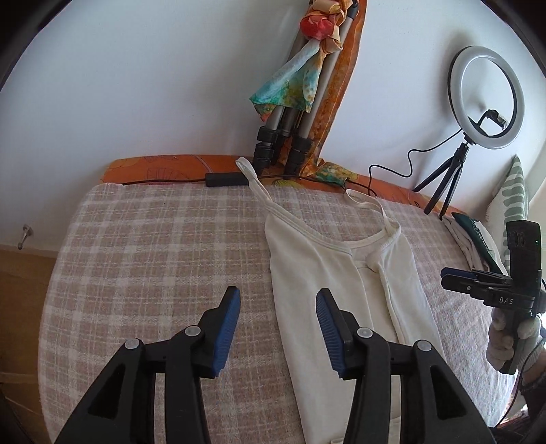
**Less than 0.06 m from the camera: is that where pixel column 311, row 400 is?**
No

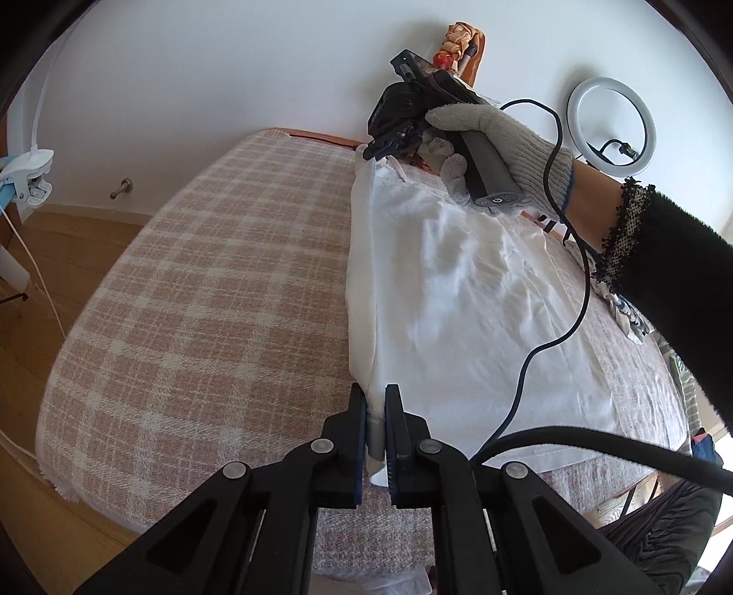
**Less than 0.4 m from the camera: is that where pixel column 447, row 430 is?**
Yes

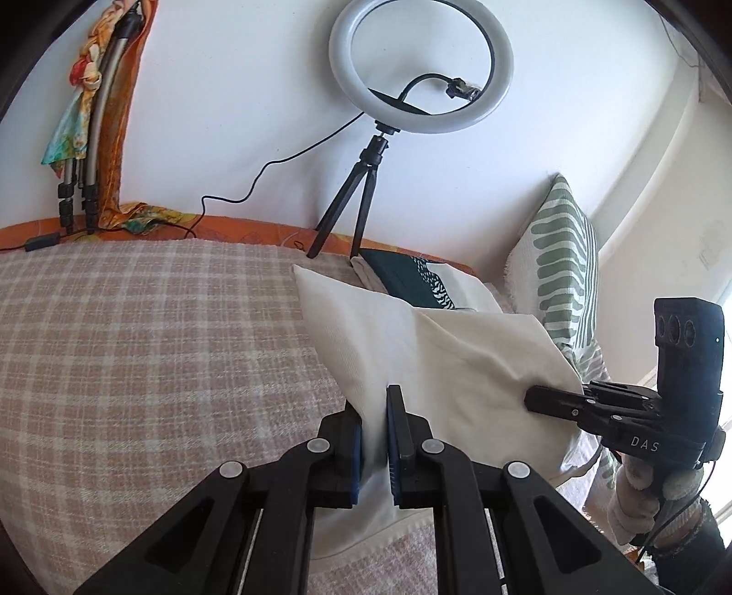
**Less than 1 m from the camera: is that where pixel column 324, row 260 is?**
Yes

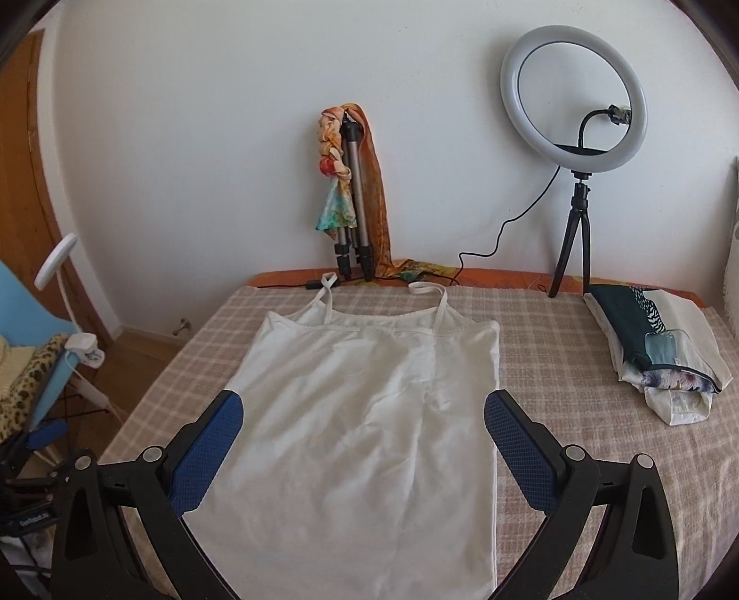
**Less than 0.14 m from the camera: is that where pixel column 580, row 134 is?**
No

